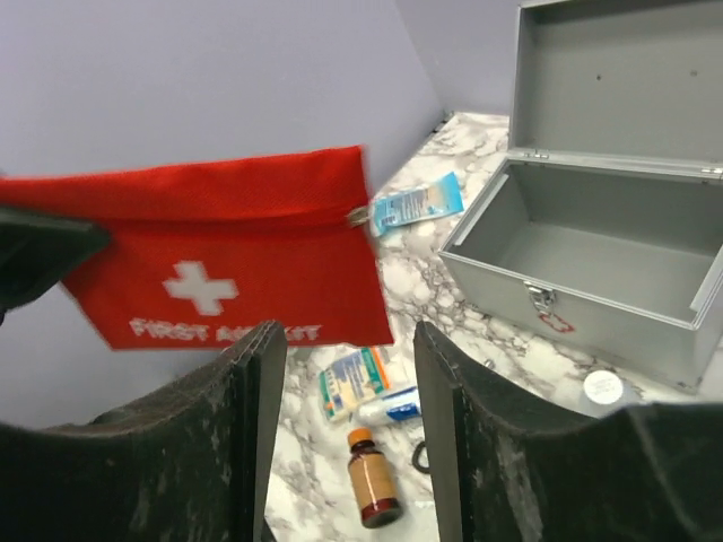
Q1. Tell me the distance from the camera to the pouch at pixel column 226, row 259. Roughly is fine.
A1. 8 in

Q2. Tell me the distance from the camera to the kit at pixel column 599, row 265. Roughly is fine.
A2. 21 in

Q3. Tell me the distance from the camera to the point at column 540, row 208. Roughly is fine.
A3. 22 in

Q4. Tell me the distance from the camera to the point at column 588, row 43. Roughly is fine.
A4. 18 in

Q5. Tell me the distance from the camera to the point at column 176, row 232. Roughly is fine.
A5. 8 in

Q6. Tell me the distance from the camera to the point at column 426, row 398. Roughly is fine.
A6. 5 in

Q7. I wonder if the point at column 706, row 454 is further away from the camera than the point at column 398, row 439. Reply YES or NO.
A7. NO

